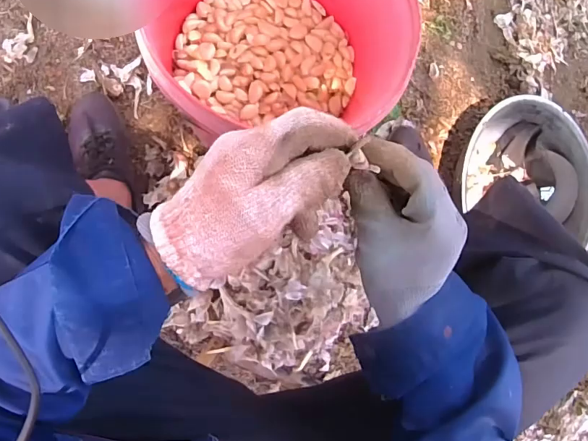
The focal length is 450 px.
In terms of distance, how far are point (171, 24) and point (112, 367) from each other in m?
0.506

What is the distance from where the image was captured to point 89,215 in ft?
0.934

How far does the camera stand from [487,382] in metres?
0.334

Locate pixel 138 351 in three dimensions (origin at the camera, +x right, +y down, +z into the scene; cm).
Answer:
(-11.0, 9.9, 30.5)

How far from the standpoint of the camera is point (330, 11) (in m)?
0.621

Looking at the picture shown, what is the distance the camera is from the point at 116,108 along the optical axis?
69.8 centimetres

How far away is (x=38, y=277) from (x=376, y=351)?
10.32 inches

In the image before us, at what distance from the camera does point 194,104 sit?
1.335 feet

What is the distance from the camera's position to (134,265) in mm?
270

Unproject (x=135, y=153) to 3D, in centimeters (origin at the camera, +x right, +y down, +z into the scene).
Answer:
(-27.1, -11.3, 72.5)

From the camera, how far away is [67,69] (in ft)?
2.262

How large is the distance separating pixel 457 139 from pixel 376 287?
61.0cm

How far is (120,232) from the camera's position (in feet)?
0.923

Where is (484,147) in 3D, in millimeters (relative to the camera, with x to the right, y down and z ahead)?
(380, -130, 818)

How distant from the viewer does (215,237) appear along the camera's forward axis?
264 mm

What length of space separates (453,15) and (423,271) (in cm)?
72.5
